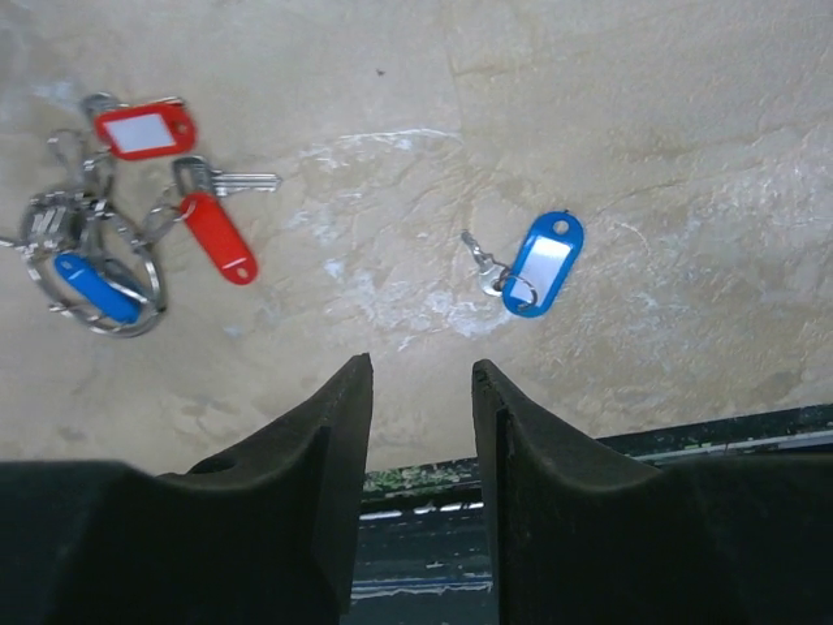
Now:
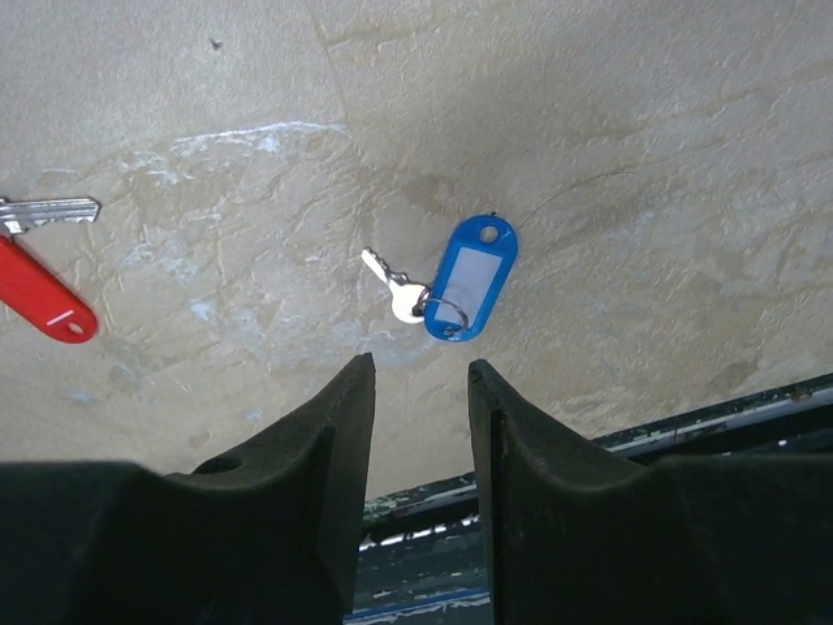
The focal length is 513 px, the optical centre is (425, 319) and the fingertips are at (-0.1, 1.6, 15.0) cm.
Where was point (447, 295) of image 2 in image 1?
[523, 274]
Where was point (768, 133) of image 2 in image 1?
[802, 161]
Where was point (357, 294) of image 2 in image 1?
[452, 268]
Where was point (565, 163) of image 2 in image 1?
[626, 174]
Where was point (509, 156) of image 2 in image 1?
[581, 166]
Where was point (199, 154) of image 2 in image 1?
[355, 148]
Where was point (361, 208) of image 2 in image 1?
[464, 198]
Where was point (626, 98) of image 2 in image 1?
[678, 125]
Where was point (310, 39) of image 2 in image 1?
[444, 71]
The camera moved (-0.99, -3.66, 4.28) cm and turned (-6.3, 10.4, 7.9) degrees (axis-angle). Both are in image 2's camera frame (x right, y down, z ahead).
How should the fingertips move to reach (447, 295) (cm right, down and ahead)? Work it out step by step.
Same point in image 1: (523, 274)
Lens distortion: small
With the camera's turn undone = (523, 274) rotated by (6.3, -10.4, -7.9) degrees = (419, 211)
Parallax in y = 211 - 295 = -84 px
Pixels from centre = 211 - 319 = -108 px
Depth = (focal length * move down - pixels from centre * move ahead) / parallax = (513 * (-3.66) - (-108) * 4.28) / (-84) = (-1877.58 - (-462.24)) / (-84) = -1415.34 / (-84) = 16.8 cm
Right of the camera = (x - centre x) * depth / focal length = (447 - 425) * 16.8 / 513 = 0.7 cm
Down from the camera = (y - centre y) * depth / focal length = (295 - 319) * 16.8 / 513 = -0.8 cm
From the fingertips = (right, down, depth) - fingertips = (0.7, -0.8, 16.8) - (-0.1, 1.6, 15.0) = (0.8, -2.4, 1.8) cm
If I closed now, would that point be between the fingertips? no
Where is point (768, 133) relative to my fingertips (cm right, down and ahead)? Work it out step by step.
Same point in image 1: (802, 161)
Lens distortion: small
With the camera's turn undone = (802, 161) rotated by (6.3, -10.4, -7.9) degrees = (661, 75)
Parallax in x = 661 - 768 = -107 px
Pixels from centre = 661 - 425 = 236 px
Depth = (focal length * move right - pixels from centre * move ahead) / parallax = (513 * (-0.99) - 236 * 4.28) / (-107) = (-507.87 - 1010.08) / (-107) = -1517.95 / (-107) = 14.2 cm
Right of the camera: about 9.7 cm
Down from the camera: about -5.2 cm
From the fingertips = (right, down, depth) - fingertips = (9.7, -5.2, 14.2) - (-0.1, 1.6, 15.0) = (9.8, -6.8, -0.8) cm
If I closed now, would that point be between the fingertips? no
